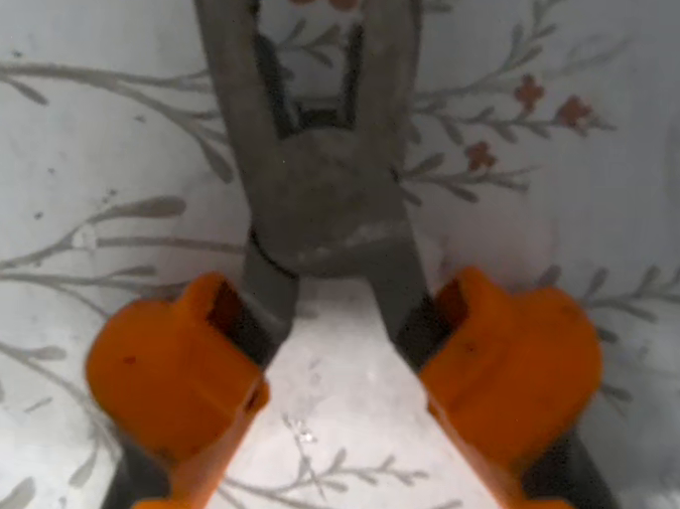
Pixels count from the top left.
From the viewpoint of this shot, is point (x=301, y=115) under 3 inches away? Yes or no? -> no
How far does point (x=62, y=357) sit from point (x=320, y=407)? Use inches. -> 1.6
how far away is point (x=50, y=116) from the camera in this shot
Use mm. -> 95
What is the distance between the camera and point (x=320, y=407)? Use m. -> 0.109
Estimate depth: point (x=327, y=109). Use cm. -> 9.1
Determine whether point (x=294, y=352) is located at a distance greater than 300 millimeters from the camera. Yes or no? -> no
